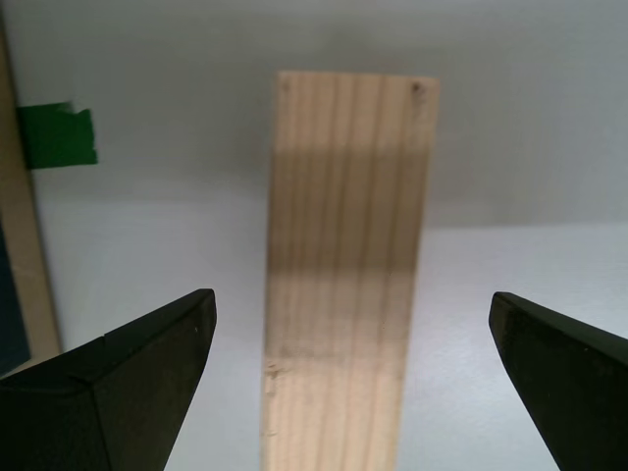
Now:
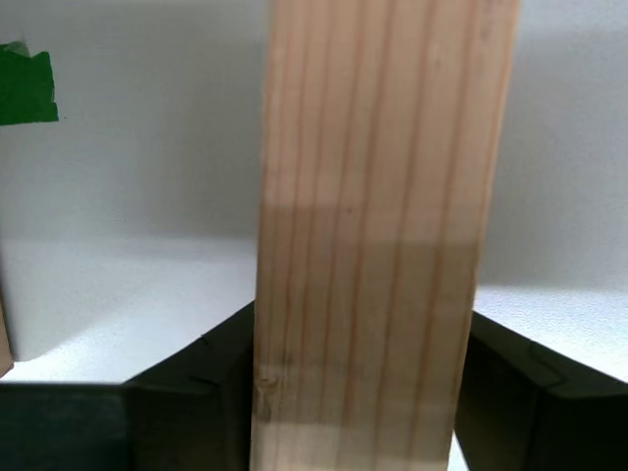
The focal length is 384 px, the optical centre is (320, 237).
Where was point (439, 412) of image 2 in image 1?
moved
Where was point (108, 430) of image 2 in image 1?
on the gripper
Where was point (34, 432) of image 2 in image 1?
on the gripper
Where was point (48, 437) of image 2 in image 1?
on the gripper
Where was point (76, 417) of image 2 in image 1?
on the gripper
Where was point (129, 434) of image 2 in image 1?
on the gripper
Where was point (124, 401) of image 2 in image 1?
on the gripper
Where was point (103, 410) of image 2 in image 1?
on the gripper
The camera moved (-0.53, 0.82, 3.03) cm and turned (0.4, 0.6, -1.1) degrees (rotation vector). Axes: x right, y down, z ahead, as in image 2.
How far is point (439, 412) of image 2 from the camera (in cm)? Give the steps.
Same point in image 1: it moved, so can't triangulate
Depth by eye ≈ 6.6 cm
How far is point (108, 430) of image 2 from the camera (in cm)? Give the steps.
Same point in image 1: it moves with the camera, so can't triangulate
Depth by eye ≈ 3.6 cm
